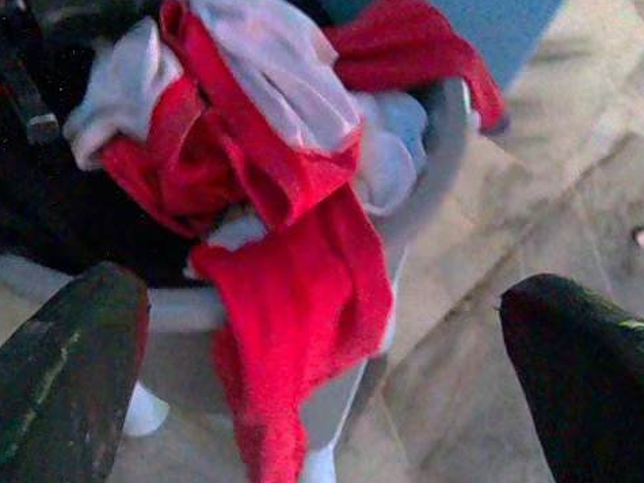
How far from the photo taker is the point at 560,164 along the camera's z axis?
1.078 m

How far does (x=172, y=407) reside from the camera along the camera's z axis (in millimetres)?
761

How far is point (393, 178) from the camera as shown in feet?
0.937

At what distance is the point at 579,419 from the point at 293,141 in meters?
0.181

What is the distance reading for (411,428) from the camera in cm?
78.5

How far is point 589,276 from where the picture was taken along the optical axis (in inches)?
37.42

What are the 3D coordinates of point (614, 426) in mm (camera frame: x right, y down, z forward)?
(38, 24, 72)

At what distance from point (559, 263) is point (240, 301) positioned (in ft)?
2.788

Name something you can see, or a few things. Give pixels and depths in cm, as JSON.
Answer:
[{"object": "red garment", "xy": [301, 308], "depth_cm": 24.2}]

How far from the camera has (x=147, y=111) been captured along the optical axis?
24.2cm

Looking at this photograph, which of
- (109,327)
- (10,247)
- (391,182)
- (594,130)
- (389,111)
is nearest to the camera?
(109,327)

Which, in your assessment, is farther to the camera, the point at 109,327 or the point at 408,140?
the point at 408,140

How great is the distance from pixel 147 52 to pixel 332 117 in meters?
0.090

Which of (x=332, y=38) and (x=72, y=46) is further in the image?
(x=332, y=38)

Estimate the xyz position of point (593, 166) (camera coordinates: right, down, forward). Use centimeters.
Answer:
(52.0, -14.3, 108.1)

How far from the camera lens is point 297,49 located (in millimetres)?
271

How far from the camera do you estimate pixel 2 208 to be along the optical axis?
0.238m

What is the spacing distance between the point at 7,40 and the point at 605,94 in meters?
1.231
